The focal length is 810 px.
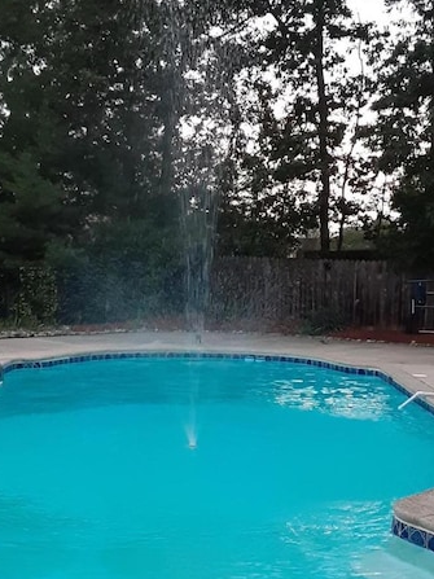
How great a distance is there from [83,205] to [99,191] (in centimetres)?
45

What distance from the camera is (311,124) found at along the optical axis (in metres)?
17.2

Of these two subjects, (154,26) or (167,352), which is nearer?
(167,352)

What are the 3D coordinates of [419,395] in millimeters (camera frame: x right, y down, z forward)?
(2009, 1062, 8085)

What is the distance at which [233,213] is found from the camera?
1736 centimetres

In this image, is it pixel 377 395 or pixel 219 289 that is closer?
pixel 377 395

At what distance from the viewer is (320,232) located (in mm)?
17773

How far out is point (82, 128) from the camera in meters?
17.3

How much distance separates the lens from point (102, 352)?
1152cm

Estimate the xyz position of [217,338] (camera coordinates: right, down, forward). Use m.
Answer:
(0.00, 0.85, 13.82)

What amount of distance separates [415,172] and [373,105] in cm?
156

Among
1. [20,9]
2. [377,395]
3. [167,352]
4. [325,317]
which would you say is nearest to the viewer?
[377,395]

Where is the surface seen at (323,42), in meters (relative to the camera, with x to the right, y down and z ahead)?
(2.18, -5.06, 17.25)

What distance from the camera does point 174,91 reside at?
1746 cm

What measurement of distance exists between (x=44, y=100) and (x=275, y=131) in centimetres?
476

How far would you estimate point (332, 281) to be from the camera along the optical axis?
612 inches

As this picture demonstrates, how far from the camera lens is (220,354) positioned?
38.7 feet

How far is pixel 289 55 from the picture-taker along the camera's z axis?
17.4 m

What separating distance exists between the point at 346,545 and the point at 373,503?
3.04ft

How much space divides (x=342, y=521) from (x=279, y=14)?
14.2 meters

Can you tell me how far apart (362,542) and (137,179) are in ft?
44.4

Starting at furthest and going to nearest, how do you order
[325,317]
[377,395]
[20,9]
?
[20,9], [325,317], [377,395]

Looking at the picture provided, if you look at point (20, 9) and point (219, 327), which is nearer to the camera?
point (219, 327)
